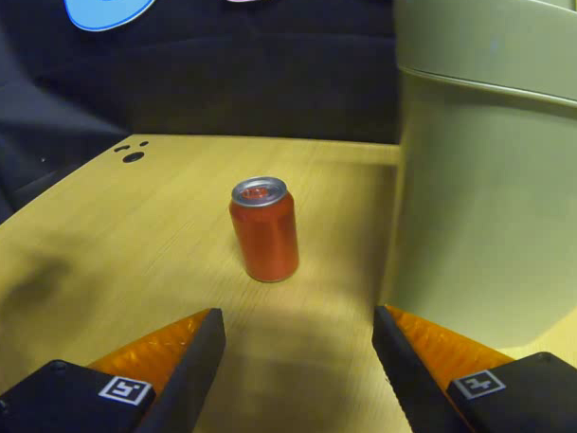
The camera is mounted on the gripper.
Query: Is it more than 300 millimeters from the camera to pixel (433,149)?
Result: No
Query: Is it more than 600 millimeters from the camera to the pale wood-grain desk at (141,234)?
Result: No
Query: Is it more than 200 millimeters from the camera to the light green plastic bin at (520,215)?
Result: No
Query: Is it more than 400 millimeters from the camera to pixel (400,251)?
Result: No
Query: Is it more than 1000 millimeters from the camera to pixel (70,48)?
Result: No
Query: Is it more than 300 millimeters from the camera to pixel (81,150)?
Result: Yes
